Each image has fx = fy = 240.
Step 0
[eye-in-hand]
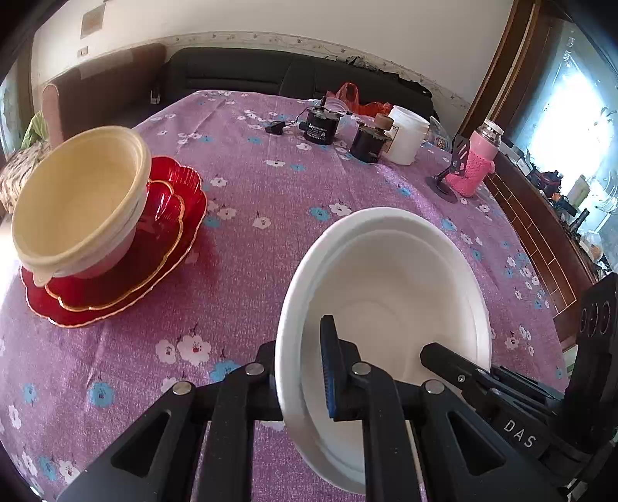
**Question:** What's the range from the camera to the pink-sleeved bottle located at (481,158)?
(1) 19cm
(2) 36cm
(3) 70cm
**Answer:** (2)

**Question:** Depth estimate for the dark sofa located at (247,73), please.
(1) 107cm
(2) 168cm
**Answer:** (1)

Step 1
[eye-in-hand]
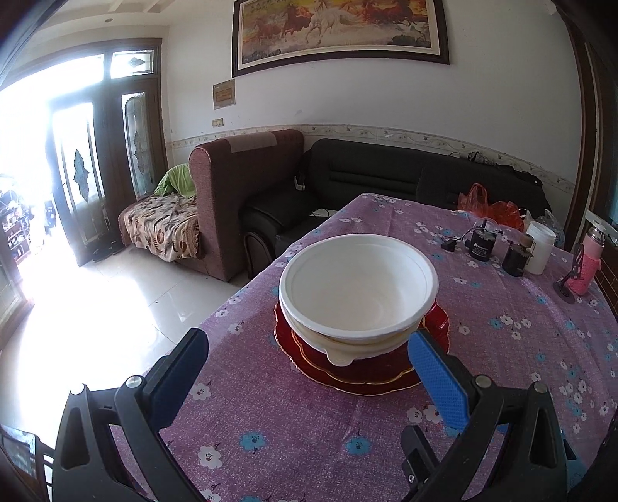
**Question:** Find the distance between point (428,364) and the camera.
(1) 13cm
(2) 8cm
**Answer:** (2)

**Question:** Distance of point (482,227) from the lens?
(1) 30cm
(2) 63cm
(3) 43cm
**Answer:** (3)

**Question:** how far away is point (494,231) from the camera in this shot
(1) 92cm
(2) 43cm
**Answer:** (2)

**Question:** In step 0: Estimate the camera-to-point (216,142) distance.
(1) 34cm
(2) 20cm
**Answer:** (1)

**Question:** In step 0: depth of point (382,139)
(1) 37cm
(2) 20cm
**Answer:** (1)

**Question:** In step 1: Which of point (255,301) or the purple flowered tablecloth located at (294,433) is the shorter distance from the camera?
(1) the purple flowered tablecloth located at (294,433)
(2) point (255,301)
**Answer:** (1)

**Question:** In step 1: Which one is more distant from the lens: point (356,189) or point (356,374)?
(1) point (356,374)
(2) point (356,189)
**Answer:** (2)

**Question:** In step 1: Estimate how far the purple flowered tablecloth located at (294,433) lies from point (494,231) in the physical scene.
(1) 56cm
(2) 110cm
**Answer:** (1)

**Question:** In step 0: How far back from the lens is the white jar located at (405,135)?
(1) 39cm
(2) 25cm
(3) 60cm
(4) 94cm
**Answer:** (1)

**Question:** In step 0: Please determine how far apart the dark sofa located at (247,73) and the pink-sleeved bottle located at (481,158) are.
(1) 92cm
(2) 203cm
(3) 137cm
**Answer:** (3)

